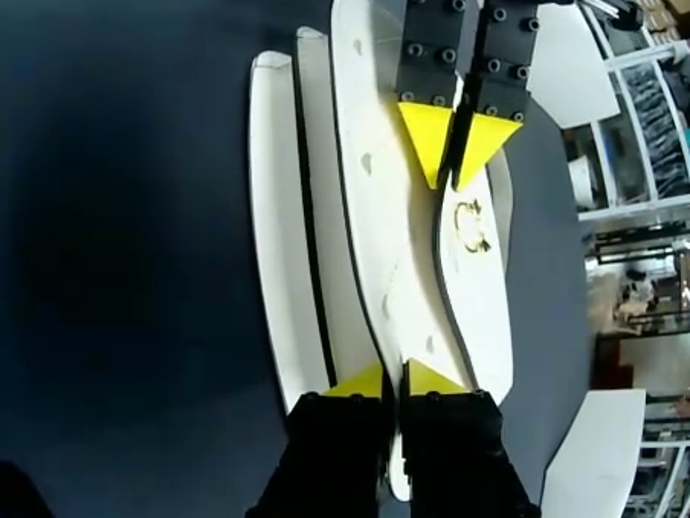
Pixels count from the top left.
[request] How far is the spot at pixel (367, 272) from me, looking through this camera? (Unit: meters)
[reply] 0.098 m
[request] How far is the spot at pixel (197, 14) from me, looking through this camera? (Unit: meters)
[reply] 0.116 m
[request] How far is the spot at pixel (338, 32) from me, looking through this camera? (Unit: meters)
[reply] 0.100 m
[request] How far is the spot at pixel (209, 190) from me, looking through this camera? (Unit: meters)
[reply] 0.124 m
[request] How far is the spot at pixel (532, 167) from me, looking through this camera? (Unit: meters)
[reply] 0.365 m
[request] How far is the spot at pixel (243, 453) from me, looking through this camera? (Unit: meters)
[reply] 0.118 m
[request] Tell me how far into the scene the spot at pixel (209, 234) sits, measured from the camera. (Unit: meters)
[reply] 0.123 m
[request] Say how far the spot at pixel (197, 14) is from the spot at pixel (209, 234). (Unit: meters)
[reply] 0.113 m
